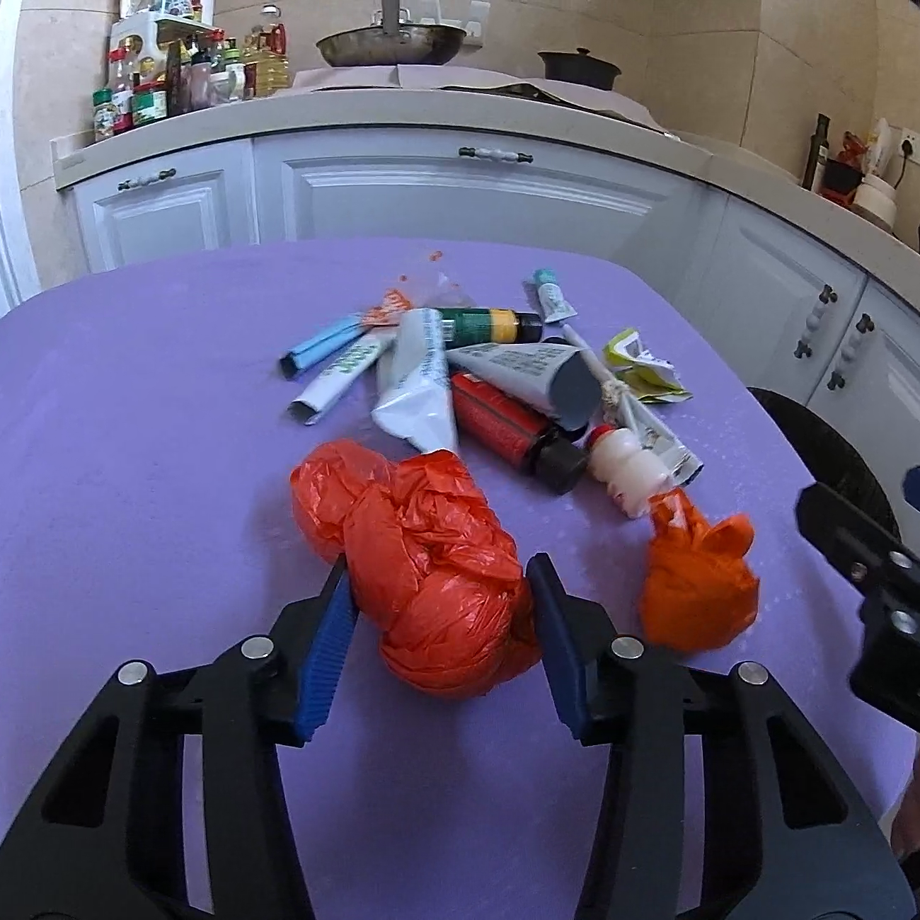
Does the small white bottle at pixel (x=634, y=474) lie within pixel columns 0 to width / 2? Answer: no
Is a small rightward camera yaw a good way to centre the small white bottle at pixel (x=634, y=474)? Answer: yes
